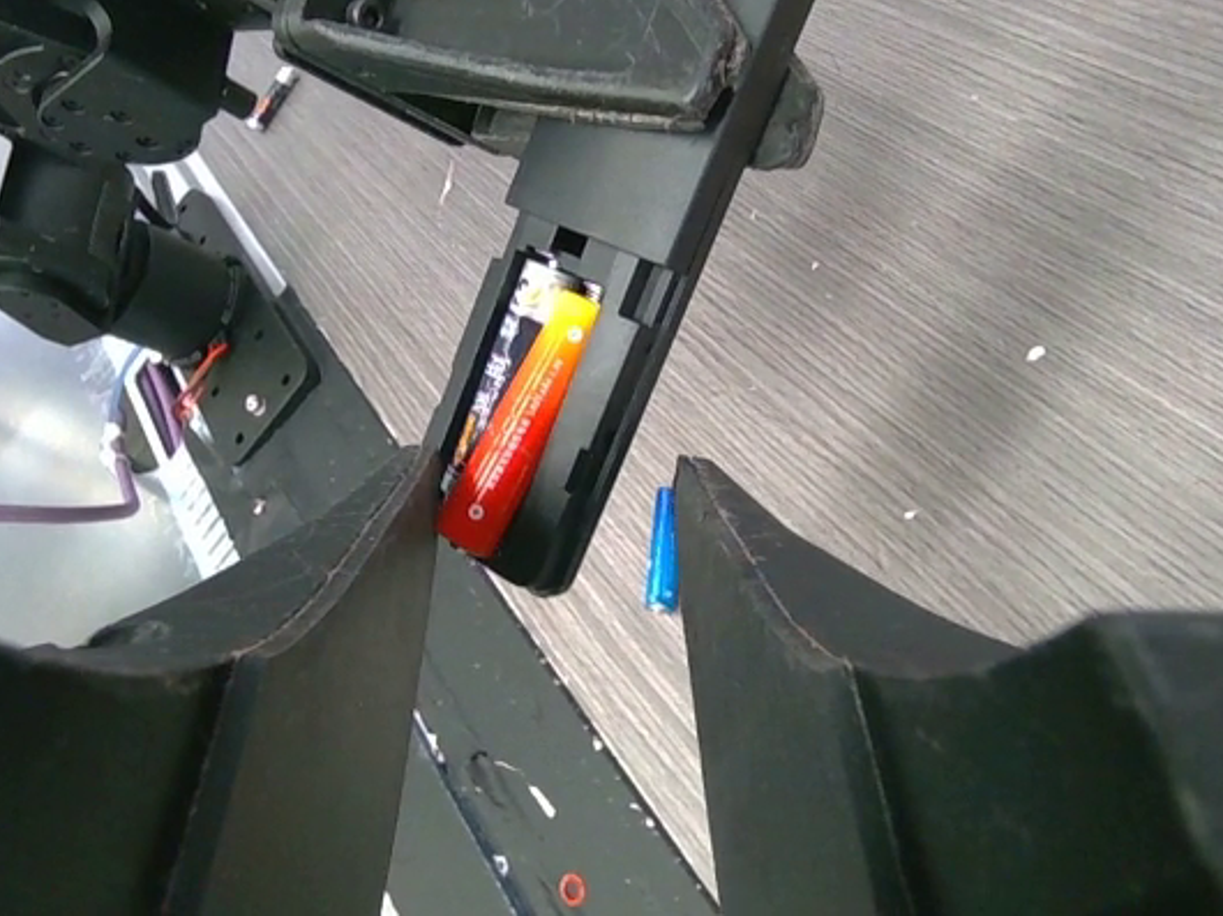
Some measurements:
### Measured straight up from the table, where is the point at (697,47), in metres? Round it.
0.20 m.

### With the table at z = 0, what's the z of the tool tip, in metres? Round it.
0.17 m.

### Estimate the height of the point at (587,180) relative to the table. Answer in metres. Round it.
0.19 m.

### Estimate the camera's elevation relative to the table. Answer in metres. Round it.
0.29 m.

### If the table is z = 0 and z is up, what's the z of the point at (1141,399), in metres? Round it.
0.00 m.

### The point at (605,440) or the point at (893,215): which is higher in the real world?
The point at (605,440).

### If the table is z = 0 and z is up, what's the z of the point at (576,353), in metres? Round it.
0.18 m.

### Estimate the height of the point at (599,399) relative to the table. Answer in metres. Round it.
0.18 m.

